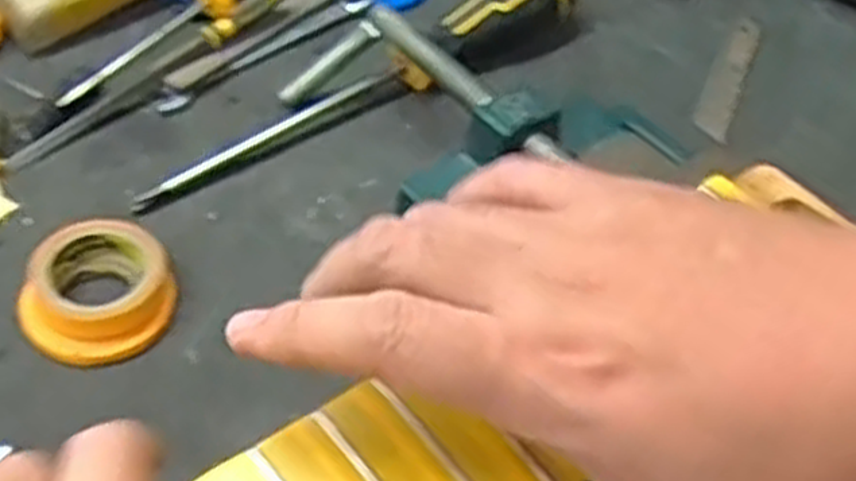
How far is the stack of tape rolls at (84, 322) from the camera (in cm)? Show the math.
Opposite edges: (17, 296), (178, 296)
Real size ≈ 6.4 cm
Size in the image = 178 - 17 = 161 px
Focal length ≈ 1070 px
Depth = focal length * real size / size in the image = 1070 * 6.4 / 161 = 42.5 cm
